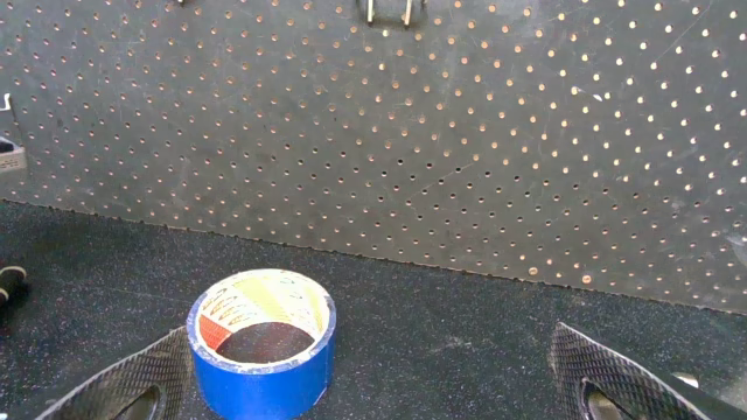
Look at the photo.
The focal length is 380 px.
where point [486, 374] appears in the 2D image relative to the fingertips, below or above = below
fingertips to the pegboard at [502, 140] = 26.2 centimeters
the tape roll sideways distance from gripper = left by 6.1 centimeters
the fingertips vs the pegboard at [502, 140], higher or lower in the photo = lower
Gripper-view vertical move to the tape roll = down
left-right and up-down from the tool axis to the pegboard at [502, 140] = right by 10.5 centimeters / down by 2.4 centimeters
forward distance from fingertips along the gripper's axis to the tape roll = 6.6 centimeters
